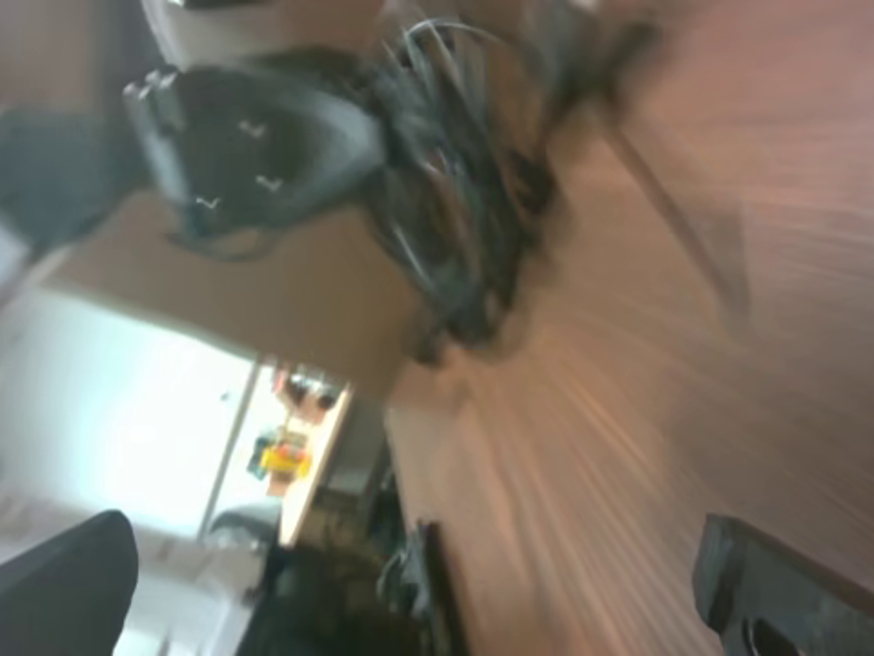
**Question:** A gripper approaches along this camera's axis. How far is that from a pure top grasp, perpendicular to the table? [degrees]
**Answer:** Approx. 75 degrees

